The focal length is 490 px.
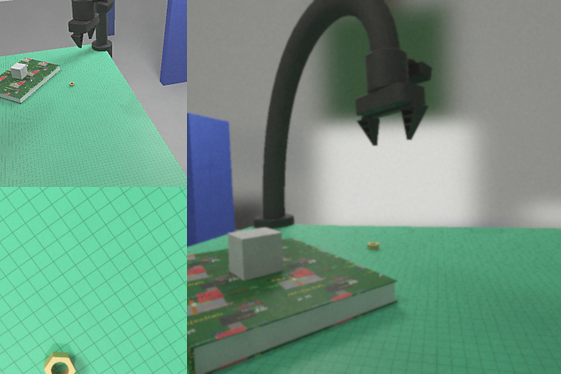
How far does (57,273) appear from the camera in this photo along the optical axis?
0.933ft

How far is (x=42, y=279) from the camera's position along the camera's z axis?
0.284 meters

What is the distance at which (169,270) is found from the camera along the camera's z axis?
0.292 meters

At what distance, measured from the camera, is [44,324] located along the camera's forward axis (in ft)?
0.954

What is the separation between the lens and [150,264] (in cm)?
28.9

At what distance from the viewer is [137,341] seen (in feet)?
0.984
